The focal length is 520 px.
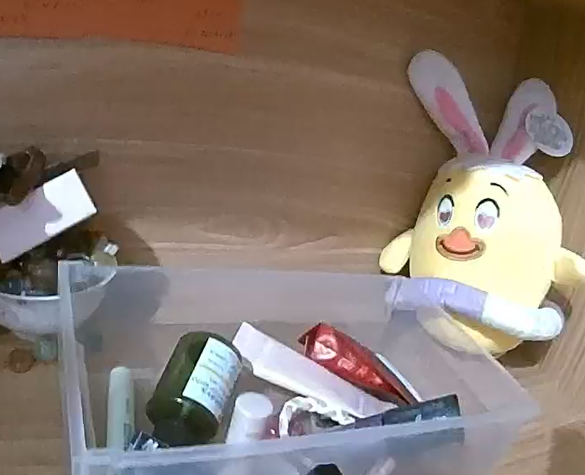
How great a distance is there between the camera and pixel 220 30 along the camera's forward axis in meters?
0.39

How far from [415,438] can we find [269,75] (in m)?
0.31

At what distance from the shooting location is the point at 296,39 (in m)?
0.42

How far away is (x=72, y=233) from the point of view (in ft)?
1.17

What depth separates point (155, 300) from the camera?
31.7cm

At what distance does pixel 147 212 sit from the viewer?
16.35 inches

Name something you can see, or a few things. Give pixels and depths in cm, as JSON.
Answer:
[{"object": "yellow chick plush", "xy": [490, 249], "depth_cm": 41.9}, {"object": "small bowl", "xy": [33, 300], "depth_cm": 28.9}, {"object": "dark green bottle", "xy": [195, 387], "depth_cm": 25.4}]

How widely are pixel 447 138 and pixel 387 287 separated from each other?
0.20 m

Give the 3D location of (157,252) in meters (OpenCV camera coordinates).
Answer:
(-0.115, 0.012, 0.431)

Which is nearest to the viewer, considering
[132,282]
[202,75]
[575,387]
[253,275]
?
[132,282]

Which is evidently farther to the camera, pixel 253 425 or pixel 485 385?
pixel 485 385

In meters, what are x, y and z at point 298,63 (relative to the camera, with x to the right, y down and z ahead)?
(0.012, -0.148, 0.427)

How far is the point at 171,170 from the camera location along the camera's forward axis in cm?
41.2

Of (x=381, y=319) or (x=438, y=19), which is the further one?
(x=438, y=19)

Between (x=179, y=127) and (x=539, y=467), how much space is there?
15.16 inches

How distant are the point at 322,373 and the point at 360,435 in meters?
0.12

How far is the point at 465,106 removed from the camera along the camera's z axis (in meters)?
0.47

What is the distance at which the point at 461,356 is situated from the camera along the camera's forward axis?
13.22 inches
